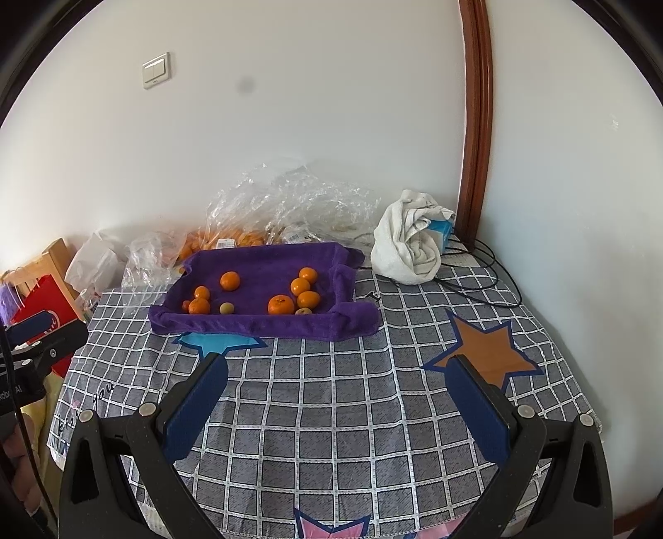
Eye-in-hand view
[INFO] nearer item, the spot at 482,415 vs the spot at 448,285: spot at 482,415
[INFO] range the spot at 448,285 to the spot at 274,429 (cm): 38.7
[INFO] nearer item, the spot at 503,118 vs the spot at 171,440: spot at 171,440
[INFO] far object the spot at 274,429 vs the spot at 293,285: spot at 293,285
